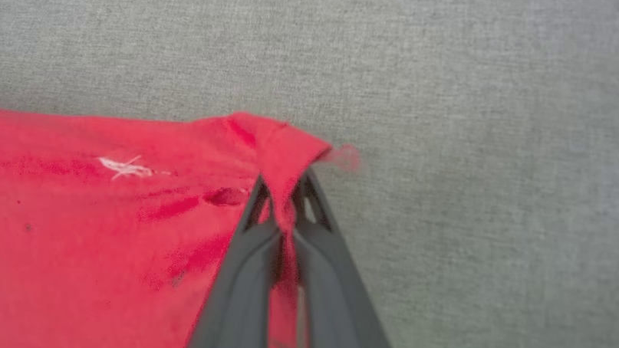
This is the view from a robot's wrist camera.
What depth does the camera see point (377,74) at?
[A] 97mm [B] 529mm [C] 300mm [D] 170mm
D
Range to point (617,27)?
[A] 162mm [B] 228mm
A
Let me know the depth of point (246,103).
[A] 89mm [B] 345mm [C] 175mm [D] 45mm
C
is point (577,115) further away than 300mm from cam
[A] Yes [B] No
B
